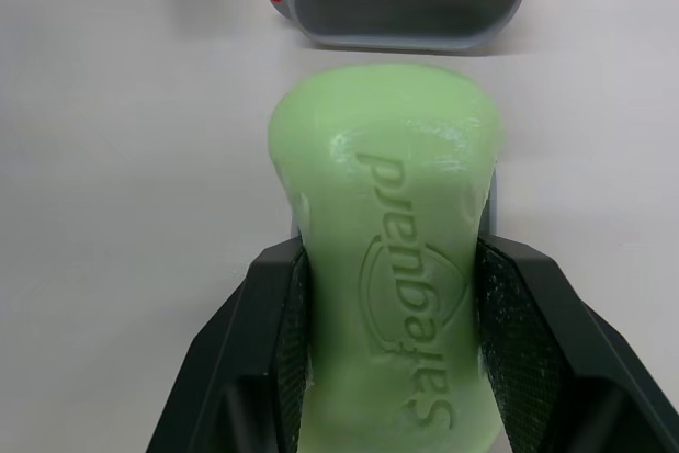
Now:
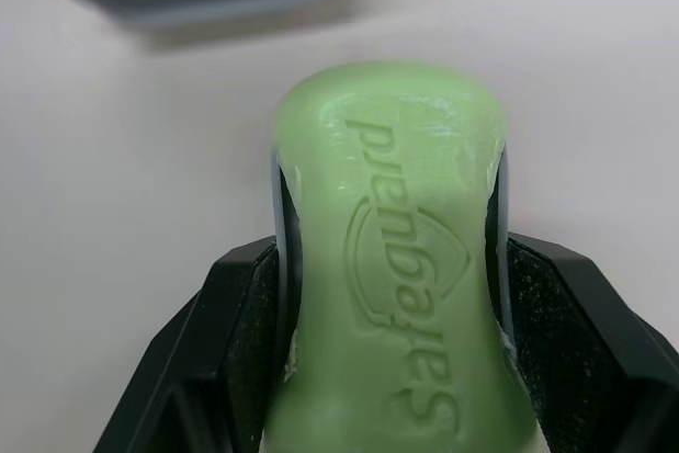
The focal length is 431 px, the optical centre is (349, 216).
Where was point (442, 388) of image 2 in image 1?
moved
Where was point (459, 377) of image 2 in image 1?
moved
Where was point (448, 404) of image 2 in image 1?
moved
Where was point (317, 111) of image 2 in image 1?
moved
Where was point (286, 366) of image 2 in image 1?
on the gripper
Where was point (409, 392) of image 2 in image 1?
moved
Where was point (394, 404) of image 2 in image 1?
moved
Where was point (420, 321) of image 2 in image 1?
moved
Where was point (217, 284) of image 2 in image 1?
on the gripper
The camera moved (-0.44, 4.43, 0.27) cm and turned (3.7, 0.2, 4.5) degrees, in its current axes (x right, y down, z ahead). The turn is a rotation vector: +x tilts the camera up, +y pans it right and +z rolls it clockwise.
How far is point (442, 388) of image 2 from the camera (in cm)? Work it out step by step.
Match in image 1: it moved, so can't triangulate
Depth ≈ 6.9 cm
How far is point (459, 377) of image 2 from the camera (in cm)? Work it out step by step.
Match in image 1: it moved, so can't triangulate
Depth ≈ 7.0 cm
